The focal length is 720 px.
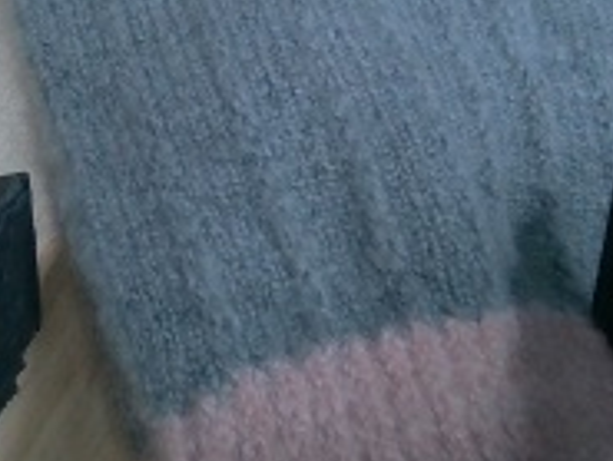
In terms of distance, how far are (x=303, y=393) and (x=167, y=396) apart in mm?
16

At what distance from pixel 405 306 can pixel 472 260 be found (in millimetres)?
11

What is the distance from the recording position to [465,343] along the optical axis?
0.094m

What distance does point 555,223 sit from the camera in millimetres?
102

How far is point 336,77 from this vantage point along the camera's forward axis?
0.317 feet

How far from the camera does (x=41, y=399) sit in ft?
0.345

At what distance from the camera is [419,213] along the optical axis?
0.095m

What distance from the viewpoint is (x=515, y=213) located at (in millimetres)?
101

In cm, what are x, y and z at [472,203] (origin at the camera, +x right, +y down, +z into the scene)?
(2.2, -0.4, 9.8)

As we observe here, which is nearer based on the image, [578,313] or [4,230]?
[4,230]

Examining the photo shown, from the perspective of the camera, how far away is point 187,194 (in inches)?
3.58

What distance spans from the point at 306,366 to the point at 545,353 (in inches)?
1.24

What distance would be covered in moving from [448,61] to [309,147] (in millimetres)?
26

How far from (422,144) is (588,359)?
0.115ft

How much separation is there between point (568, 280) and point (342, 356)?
34 millimetres

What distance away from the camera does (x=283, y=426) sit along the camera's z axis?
87 mm

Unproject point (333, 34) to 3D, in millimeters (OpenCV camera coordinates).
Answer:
(4, -27, 98)

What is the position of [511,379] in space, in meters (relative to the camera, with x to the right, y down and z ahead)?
(0.026, 0.018, 0.094)

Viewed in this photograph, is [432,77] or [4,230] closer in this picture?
[4,230]

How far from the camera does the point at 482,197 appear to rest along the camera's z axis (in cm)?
9.9
